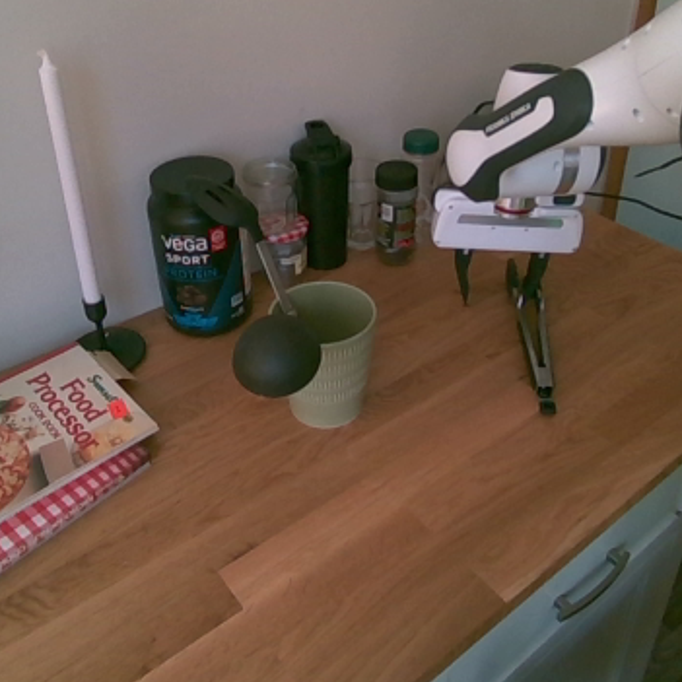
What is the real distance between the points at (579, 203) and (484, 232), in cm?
12.6
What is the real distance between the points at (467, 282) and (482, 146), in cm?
30.8
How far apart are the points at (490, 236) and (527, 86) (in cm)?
21.7
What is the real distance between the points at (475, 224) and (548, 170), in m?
0.191
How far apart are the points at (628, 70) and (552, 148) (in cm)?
11.2
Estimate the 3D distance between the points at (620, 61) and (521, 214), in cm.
36.2
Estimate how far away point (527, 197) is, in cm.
86.8
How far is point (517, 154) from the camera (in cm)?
75.8
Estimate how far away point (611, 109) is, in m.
0.662
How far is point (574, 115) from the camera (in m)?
0.679
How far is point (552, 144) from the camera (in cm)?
72.1
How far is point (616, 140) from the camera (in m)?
0.683
